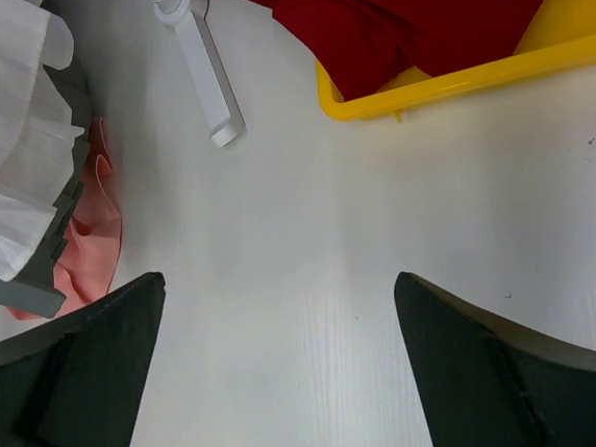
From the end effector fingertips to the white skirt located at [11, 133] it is 286 millimeters.
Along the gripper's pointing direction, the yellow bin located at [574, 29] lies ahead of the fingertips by 208 millimeters.
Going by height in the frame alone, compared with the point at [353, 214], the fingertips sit lower.
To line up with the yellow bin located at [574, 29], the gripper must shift right.
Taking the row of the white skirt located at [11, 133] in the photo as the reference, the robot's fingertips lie below it.
